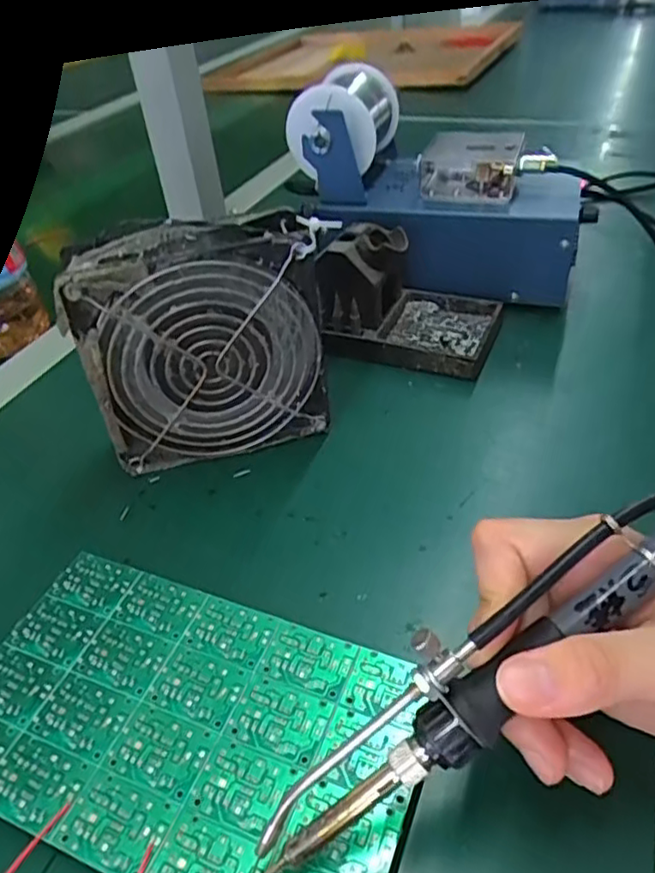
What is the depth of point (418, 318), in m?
0.396
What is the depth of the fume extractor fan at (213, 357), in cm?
34.2
